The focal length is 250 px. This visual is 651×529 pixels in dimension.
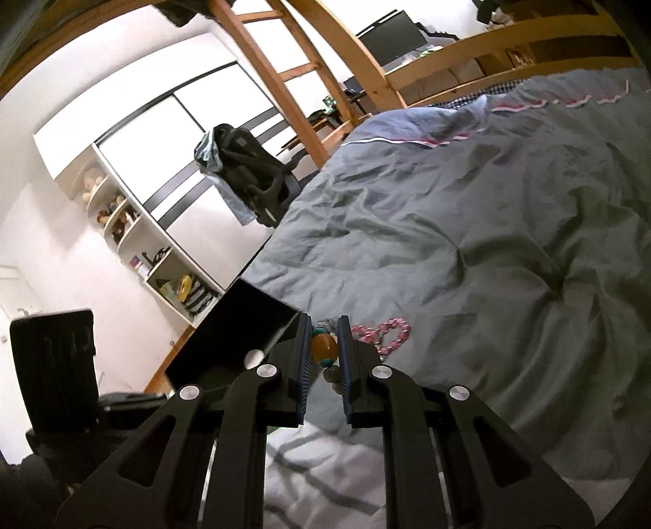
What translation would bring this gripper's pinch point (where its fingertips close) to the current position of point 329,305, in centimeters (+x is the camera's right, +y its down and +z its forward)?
(0.4, 1.7, 18.8)

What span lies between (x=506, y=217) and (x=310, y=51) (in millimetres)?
898

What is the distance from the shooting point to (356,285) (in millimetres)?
315

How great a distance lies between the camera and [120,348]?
70.78 inches

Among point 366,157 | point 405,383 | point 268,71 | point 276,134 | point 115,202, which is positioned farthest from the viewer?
point 276,134

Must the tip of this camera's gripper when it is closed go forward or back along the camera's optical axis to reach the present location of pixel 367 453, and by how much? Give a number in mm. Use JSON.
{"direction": "forward", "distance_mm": 20}

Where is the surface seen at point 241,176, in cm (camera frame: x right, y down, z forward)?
(-51.7, -53.7, 143.3)

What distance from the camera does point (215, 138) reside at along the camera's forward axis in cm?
126.0

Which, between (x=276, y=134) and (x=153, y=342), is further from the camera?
(x=276, y=134)

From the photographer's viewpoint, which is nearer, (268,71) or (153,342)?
(268,71)

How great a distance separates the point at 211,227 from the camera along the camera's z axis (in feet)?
6.638

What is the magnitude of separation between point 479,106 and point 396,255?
0.421 m

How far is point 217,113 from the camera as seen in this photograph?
2.014 metres

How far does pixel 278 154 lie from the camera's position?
2.116 meters

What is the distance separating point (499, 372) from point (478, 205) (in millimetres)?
187

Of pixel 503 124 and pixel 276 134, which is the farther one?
pixel 276 134

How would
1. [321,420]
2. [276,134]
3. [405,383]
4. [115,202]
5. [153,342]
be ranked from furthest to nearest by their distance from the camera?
[276,134]
[153,342]
[115,202]
[321,420]
[405,383]

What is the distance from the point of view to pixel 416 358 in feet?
0.614

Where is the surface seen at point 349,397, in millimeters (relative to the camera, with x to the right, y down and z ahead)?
(8, 43, 72)

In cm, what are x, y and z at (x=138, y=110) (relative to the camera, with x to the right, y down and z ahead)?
(-169.6, -139.0, 147.9)

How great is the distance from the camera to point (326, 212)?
1.384ft

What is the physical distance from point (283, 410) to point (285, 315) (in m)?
0.235

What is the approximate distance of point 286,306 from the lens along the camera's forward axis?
0.869 ft

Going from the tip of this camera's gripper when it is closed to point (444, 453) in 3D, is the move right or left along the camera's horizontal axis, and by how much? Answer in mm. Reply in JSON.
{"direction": "right", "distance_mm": 33}

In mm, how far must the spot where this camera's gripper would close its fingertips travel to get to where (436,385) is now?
104

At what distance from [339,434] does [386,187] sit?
1.189 ft

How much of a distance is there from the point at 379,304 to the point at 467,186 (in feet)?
0.623
